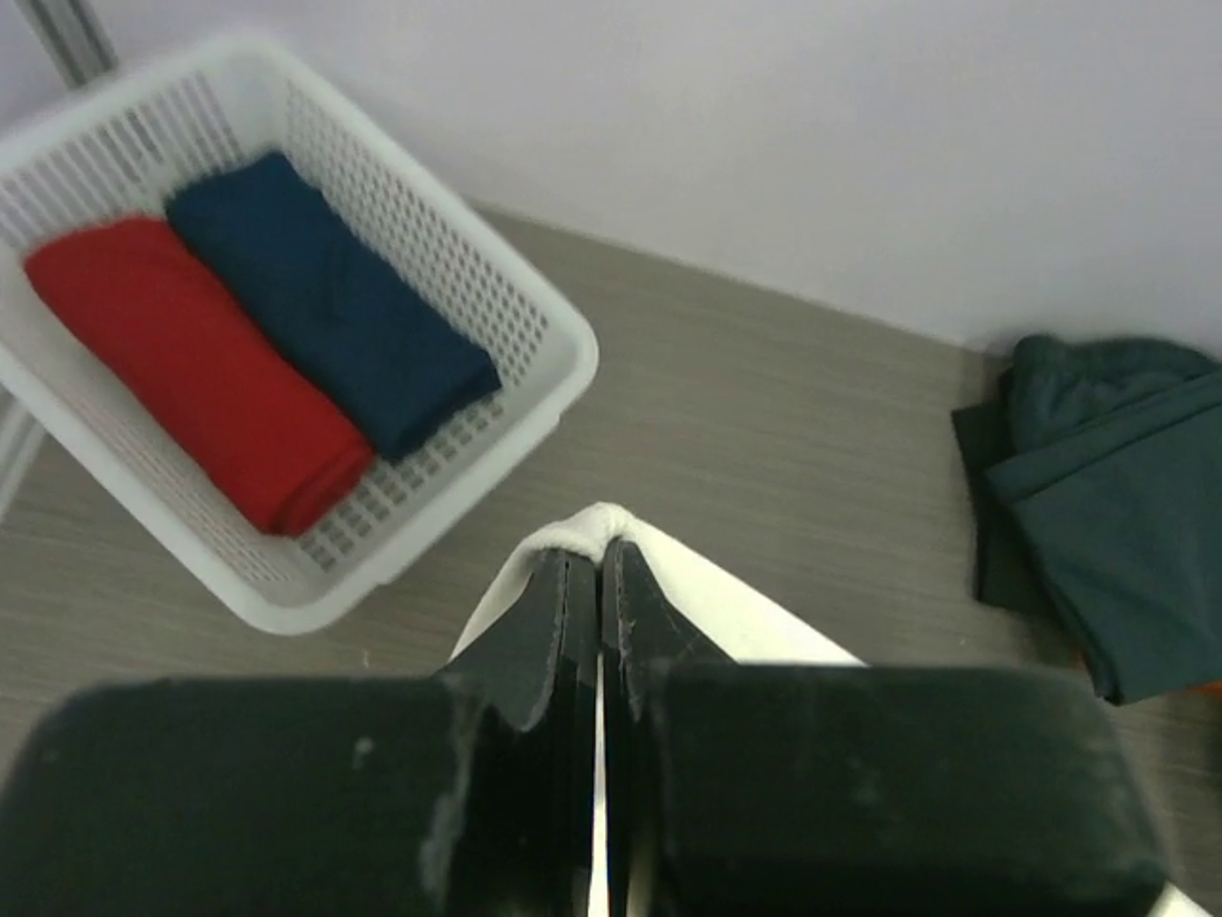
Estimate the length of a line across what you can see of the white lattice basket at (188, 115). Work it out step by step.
Real size: about 35.2 cm
Opposite edges: (49, 113), (461, 517)
Size in the image = sqrt((461 - 49)^2 + (517 - 113)^2) = 577 px
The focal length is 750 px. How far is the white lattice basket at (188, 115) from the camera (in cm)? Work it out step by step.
Distance = focal length * real size / size in the image = 750 * 35.2 / 577 = 45.8 cm
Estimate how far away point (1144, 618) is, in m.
0.531
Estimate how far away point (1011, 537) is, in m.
0.587
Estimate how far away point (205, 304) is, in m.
0.475
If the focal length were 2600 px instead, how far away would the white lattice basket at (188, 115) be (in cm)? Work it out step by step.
Distance = focal length * real size / size in the image = 2600 * 35.2 / 577 = 158.6 cm
